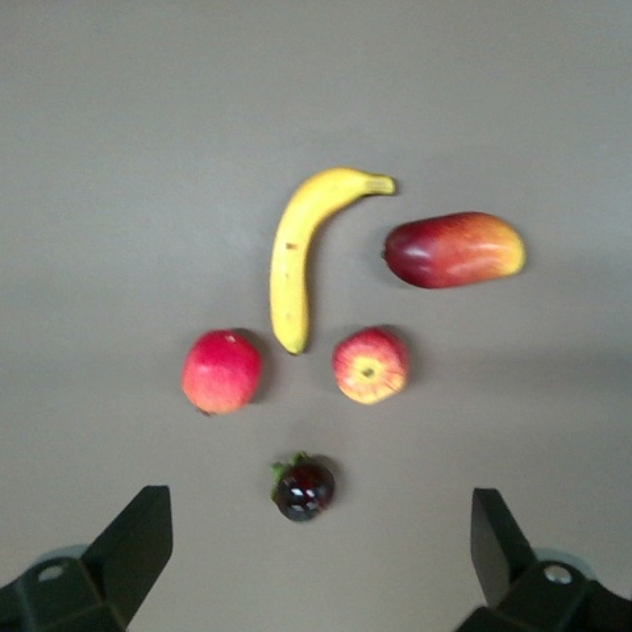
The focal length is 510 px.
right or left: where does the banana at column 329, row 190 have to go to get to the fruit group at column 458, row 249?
right
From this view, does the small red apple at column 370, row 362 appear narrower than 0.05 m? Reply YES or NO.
NO
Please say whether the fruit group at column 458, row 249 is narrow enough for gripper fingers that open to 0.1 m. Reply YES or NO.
YES
